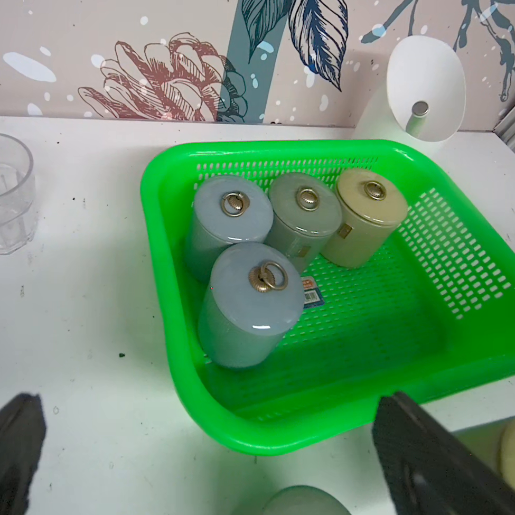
Scrolling through this picture from its upper end, which of the grey-blue tea canister near <254, 300> or the blue-grey tea canister near <303, 202> do you come across first?
the blue-grey tea canister
Viewed upside down, would the grey-blue tea canister near <254, 300> look lower in the photo than the blue-grey tea canister near <303, 202>?
no
